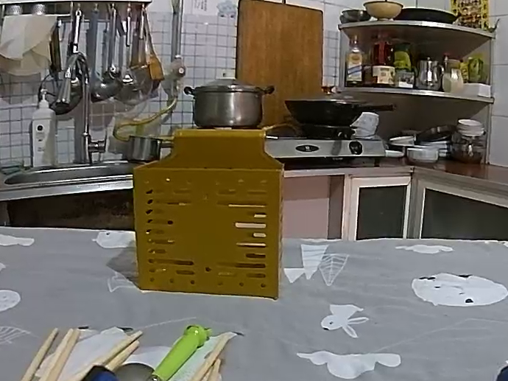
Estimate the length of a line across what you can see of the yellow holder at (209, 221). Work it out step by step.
True span ≈ 15.4 cm
Edge pixels: (133, 211), (282, 214)
Apparent span = sqrt((282 - 133)^2 + (214 - 211)^2) = 149 px
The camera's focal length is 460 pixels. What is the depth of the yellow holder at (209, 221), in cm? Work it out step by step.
Distance = focal length * true span / apparent span = 460 * 15.4 / 149 = 47.5 cm
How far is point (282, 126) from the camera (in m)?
1.951
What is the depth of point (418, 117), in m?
2.314
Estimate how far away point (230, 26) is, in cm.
177.5
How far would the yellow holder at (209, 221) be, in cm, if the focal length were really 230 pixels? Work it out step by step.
Distance = focal length * true span / apparent span = 230 * 15.4 / 149 = 23.8 cm
